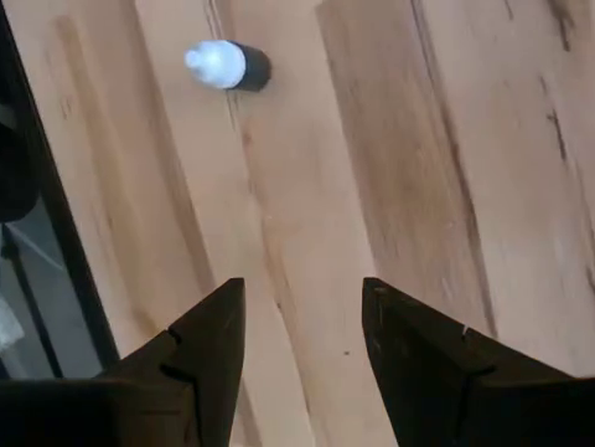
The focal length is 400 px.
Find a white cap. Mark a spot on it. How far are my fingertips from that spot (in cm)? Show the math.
Where the fingertips would meet: pixel (306, 293), depth ≈ 10.9 cm
White cap: pixel (215, 56), depth ≈ 14.8 cm
Forward = object depth − fingertip depth = 14.8 − 10.9 = 3.9 cm
Right of the fingertips ≈ -3.0 cm
Down from the fingertips ≈ -8.1 cm
Distance = √(forward² + right² + down²) = √(3.9² + (-3.0)² + (-8.1)²) = 9.5 cm
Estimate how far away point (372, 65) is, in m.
0.161
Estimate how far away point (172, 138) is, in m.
0.209
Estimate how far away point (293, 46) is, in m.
0.172
